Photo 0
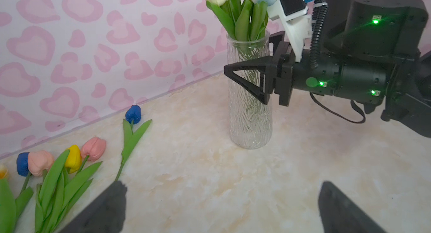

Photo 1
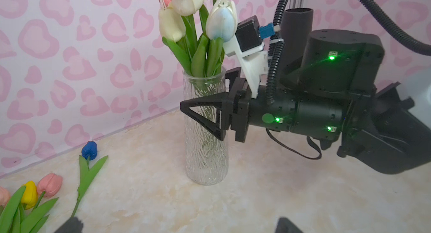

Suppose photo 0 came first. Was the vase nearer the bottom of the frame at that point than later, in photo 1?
No
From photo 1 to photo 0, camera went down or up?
Down
